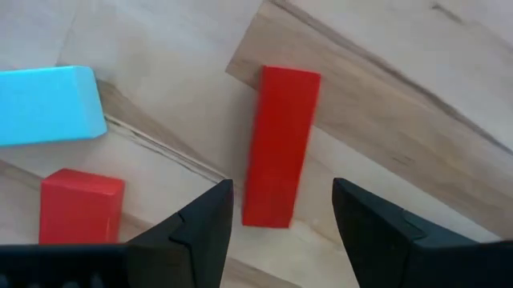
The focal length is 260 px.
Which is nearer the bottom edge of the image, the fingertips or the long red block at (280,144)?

The fingertips.

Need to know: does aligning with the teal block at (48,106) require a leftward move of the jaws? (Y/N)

Y.

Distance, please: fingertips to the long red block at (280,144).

Around 21 mm.

